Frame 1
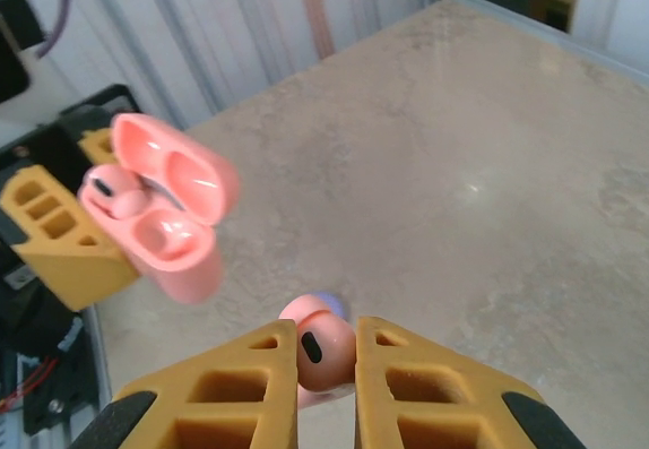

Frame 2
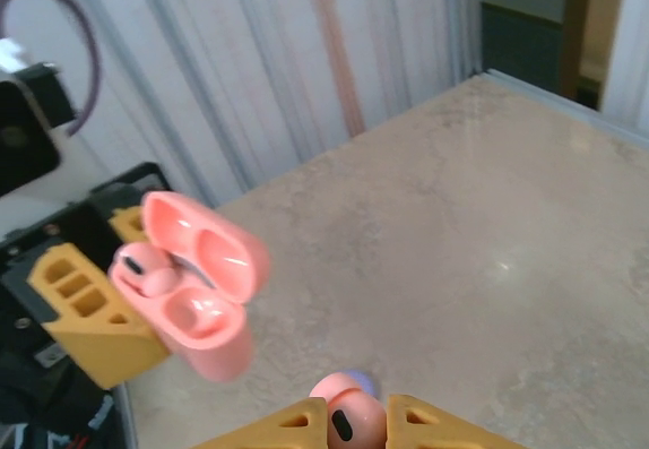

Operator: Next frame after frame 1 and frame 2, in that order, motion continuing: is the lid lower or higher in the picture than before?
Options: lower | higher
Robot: lower
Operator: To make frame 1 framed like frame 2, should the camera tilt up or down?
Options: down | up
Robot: up
